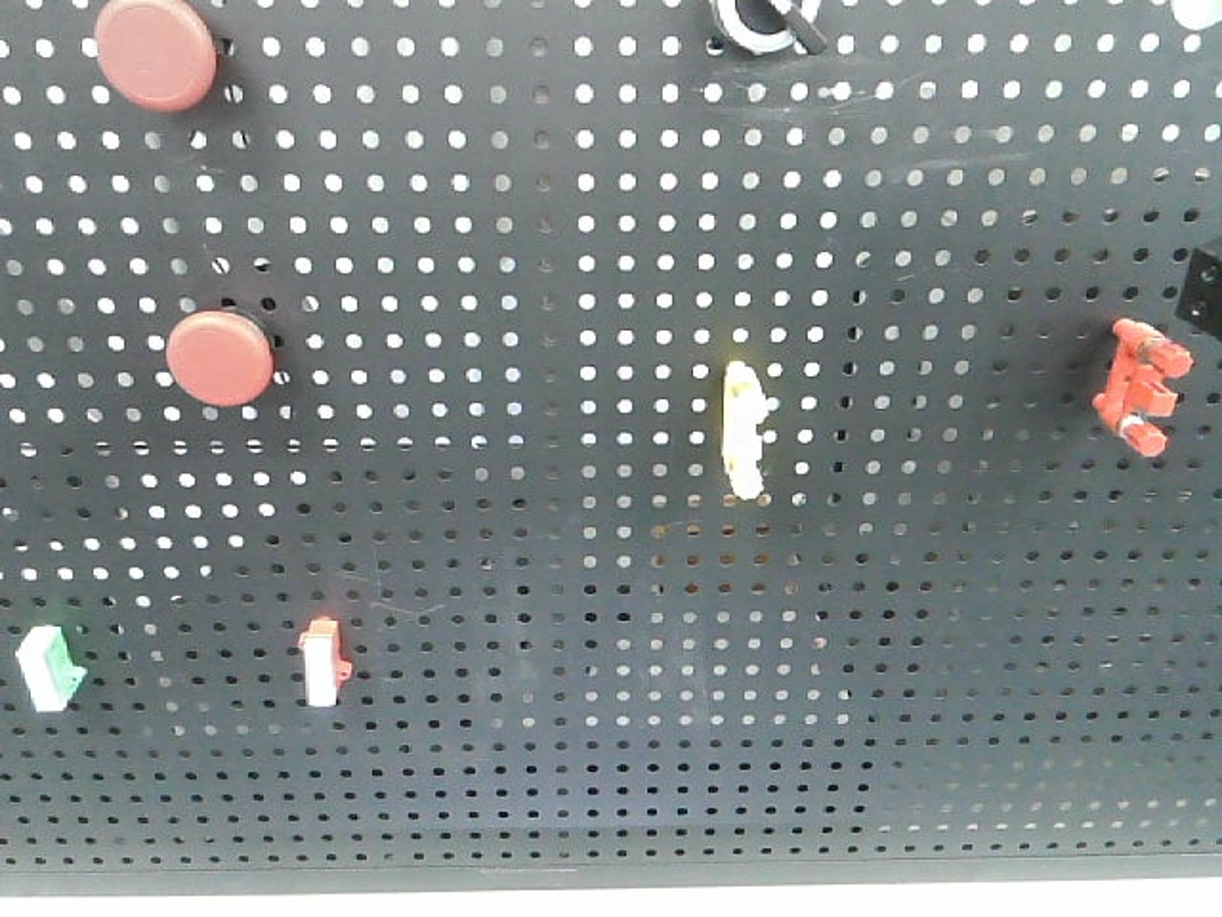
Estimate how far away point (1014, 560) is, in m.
0.44
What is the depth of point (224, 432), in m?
0.40
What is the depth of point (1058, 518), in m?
0.43
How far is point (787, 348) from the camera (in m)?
0.39
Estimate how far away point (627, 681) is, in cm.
46.4
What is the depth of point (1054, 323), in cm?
39.1
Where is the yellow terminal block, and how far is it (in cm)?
(741, 446), 36.7 cm
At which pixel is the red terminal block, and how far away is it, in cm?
(1137, 392), 37.3 cm
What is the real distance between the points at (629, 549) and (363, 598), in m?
0.13
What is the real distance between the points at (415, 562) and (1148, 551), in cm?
34.2
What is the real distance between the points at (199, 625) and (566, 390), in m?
0.21
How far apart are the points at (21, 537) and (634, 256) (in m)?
0.30
